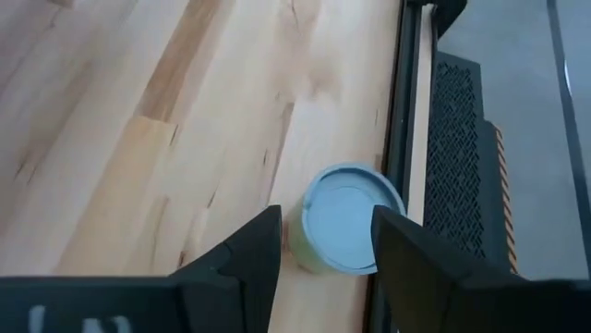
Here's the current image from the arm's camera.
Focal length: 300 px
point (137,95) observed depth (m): 0.258
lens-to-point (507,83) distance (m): 1.731
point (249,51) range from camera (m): 0.297
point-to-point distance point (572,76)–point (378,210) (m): 2.527
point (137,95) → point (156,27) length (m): 0.076
